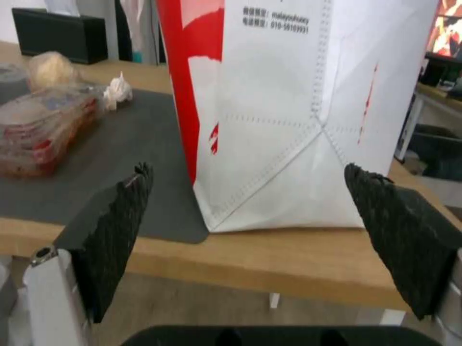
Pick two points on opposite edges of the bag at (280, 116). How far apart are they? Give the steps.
True size ≈ 23.6 cm
Edges: (177, 116), (404, 116)
Size in the image = 404 − 177 = 227 px
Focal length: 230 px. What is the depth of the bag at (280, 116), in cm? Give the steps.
Depth = focal length × true size / size in the image = 230 × 23.6 / 227 = 23.9 cm
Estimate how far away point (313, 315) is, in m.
1.093
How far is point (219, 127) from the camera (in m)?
0.220
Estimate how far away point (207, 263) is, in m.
0.219
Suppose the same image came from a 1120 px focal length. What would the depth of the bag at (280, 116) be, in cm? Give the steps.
Depth = focal length × true size / size in the image = 1120 × 23.6 / 227 = 116.4 cm
